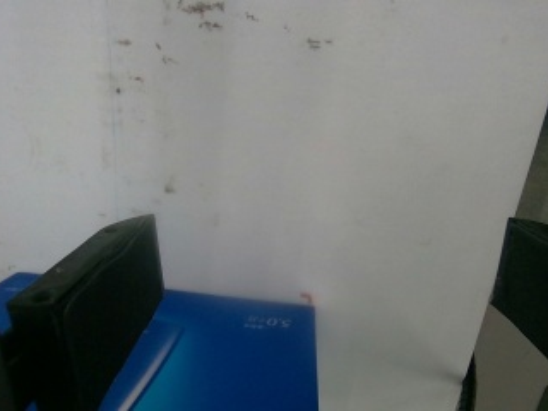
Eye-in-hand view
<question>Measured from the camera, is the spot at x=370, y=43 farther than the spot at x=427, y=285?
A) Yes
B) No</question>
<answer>B) No</answer>
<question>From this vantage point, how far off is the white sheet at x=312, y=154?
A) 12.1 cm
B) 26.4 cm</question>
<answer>B) 26.4 cm</answer>
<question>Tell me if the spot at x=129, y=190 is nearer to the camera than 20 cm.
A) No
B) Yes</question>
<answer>A) No</answer>
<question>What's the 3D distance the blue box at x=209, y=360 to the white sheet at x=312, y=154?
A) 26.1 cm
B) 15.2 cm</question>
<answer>B) 15.2 cm</answer>
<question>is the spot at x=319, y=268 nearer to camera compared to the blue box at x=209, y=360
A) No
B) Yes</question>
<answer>A) No</answer>
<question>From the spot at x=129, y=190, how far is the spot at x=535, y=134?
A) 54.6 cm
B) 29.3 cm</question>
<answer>B) 29.3 cm</answer>
